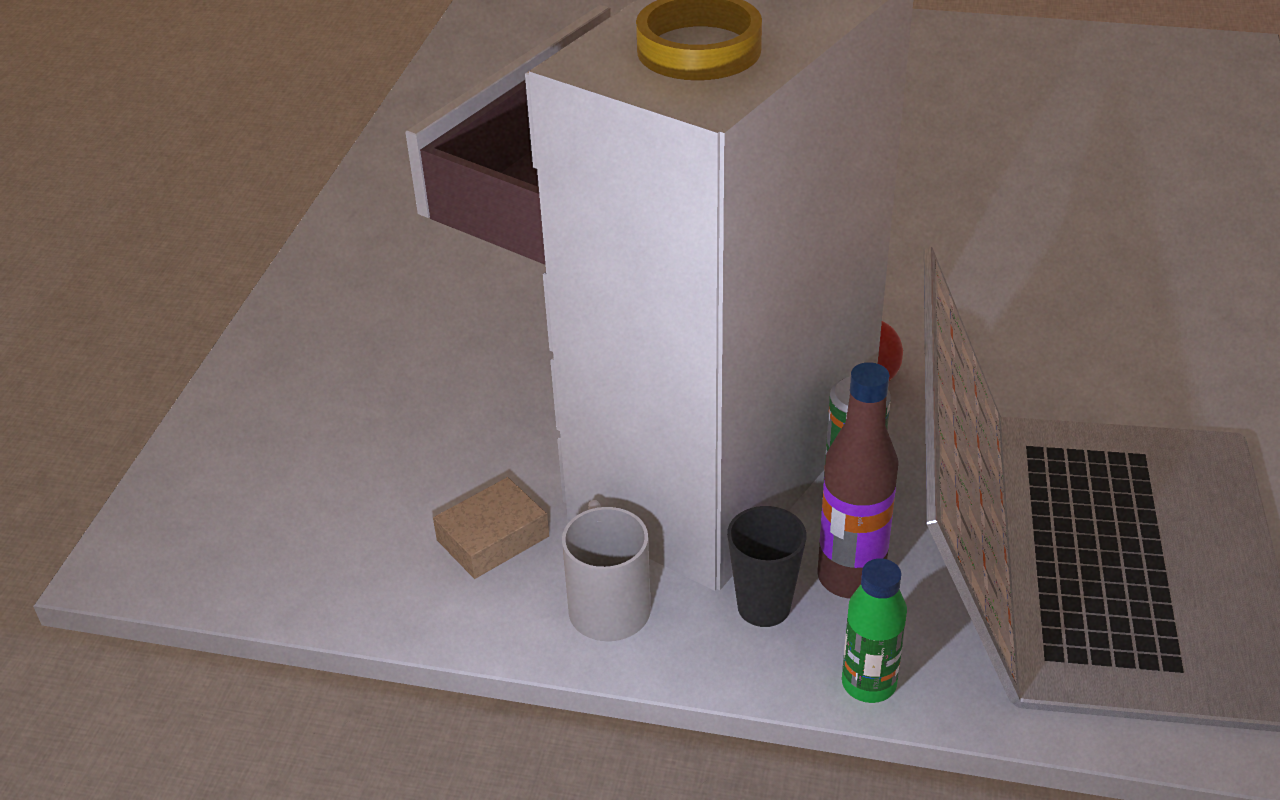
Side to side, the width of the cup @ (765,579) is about 0.06 m.
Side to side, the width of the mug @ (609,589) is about 0.07 m.
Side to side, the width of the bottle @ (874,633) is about 0.04 m.
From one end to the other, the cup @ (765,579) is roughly 0.10 m.
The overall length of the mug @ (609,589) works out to 0.11 m.
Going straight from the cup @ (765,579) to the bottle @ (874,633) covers 0.11 m.
